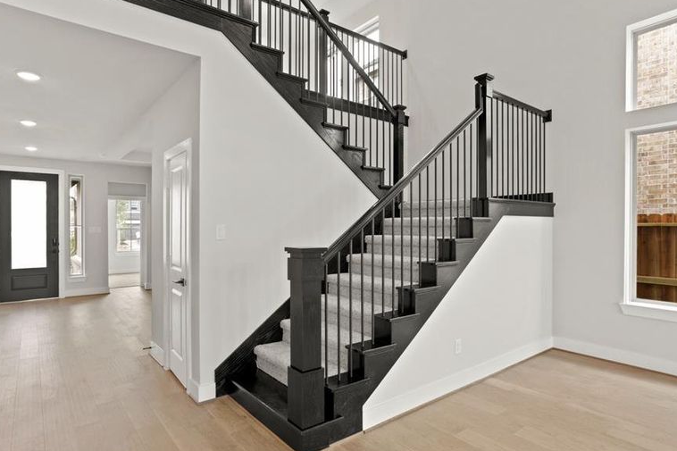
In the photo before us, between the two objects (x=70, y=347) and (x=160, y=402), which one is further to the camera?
(x=70, y=347)

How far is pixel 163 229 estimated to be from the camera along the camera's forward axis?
4.04 m

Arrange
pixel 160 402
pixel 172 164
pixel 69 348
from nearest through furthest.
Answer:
pixel 160 402, pixel 172 164, pixel 69 348

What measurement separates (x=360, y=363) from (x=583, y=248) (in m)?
3.00

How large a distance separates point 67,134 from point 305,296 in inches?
202

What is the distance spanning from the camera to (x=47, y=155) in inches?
292

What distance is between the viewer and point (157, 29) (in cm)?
303

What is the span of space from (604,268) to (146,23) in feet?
15.2

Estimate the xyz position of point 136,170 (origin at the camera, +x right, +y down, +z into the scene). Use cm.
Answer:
(-431, -117, 872)

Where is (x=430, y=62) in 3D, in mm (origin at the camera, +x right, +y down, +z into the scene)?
(1308, -2297, 5864)

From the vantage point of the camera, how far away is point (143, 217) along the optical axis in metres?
10.7

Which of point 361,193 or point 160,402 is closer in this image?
point 160,402

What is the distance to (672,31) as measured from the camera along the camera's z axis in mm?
3793

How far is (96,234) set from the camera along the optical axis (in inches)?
322

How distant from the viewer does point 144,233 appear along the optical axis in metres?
9.89

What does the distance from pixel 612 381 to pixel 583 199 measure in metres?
1.83

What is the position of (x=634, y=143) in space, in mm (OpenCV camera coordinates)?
(2886, -796, 4001)

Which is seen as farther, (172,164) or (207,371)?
(172,164)

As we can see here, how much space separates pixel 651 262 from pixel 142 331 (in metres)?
5.89

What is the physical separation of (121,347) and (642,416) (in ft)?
16.2

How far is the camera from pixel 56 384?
11.4 feet

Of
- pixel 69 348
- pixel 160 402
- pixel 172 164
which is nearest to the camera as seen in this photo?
pixel 160 402

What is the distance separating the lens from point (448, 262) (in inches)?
125
